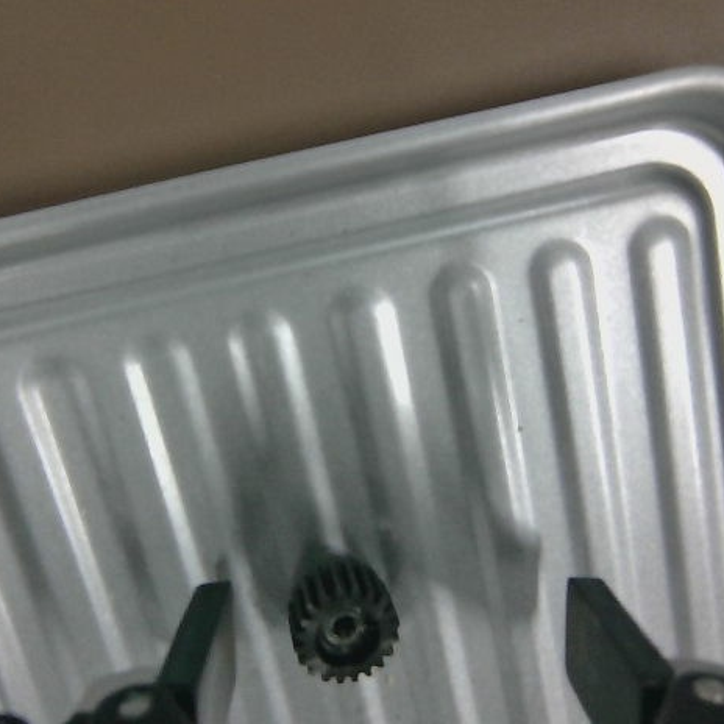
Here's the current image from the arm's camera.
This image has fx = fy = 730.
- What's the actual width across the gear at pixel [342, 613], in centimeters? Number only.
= 2.1
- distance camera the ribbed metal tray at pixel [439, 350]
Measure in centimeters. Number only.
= 14.6
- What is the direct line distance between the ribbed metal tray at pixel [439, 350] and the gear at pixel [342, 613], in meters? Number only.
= 0.057
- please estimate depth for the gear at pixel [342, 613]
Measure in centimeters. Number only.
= 14.6
